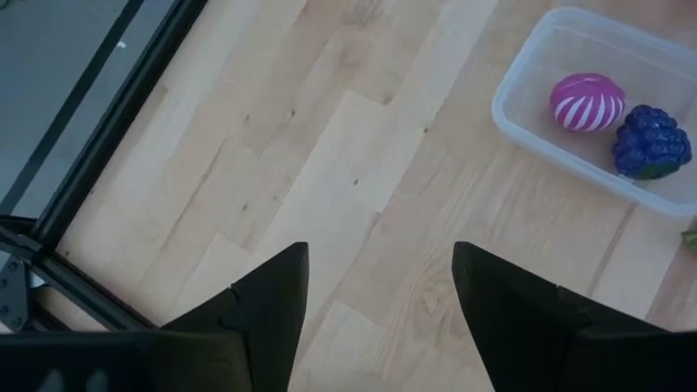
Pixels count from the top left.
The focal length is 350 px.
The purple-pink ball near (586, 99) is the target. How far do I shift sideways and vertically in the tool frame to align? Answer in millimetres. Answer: Aligning the claw with the purple-pink ball near (586, 99) in the end effector's frame takes 177 millimetres to the right and 35 millimetres up.
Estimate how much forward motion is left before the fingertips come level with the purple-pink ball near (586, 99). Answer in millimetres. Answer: About 193 millimetres.
